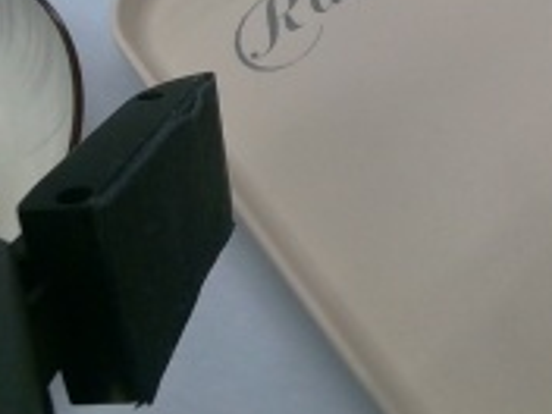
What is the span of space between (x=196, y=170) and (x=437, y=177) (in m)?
0.103

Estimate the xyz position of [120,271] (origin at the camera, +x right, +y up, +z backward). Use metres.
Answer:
(-0.016, -0.007, -0.081)

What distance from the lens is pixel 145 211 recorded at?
3.38 inches

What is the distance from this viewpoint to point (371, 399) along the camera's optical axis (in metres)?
0.165

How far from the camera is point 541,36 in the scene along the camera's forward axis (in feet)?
0.645

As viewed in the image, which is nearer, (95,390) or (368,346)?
(95,390)

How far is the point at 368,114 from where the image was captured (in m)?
0.201

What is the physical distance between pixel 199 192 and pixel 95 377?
0.091 ft

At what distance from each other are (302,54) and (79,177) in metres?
0.145

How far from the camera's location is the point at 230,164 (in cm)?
20.6

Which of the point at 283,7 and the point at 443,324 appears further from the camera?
the point at 283,7

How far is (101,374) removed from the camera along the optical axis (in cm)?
8.5

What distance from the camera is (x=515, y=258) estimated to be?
6.63 inches

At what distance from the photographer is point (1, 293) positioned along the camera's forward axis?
7.4 cm

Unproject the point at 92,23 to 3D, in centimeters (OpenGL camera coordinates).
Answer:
(-6.3, 6.5, -25.2)

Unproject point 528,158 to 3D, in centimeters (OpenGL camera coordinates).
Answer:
(7.0, 1.3, -18.0)

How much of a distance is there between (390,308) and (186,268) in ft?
0.288

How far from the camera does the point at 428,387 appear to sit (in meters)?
0.161

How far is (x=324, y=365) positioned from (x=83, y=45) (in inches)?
5.68

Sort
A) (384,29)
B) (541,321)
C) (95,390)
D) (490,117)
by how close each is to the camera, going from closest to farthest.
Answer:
(95,390) → (541,321) → (490,117) → (384,29)

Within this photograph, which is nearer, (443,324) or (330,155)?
(443,324)

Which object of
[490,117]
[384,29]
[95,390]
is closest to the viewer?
[95,390]

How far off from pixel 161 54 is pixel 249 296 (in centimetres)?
9.2
